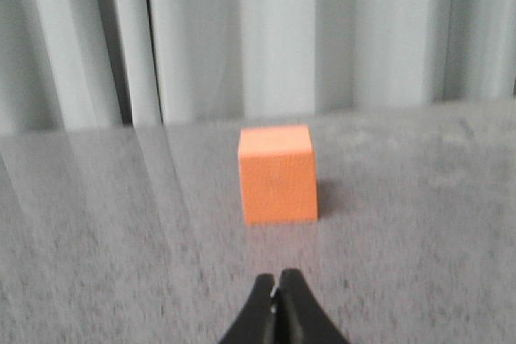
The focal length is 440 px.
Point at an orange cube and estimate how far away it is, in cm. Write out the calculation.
Position in the image: (276, 157)
Edges: (241, 176), (315, 172)
Span in pixels = sqrt((315 - 241)^2 + (176 - 172)^2) = 74 px
Actual span ≈ 5.7 cm
Depth = focal length * actual span / span in pixels = 440 * 5.7 / 74 = 33.9 cm
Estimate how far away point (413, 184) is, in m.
0.408
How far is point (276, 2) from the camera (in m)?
0.593
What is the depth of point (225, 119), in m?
0.657
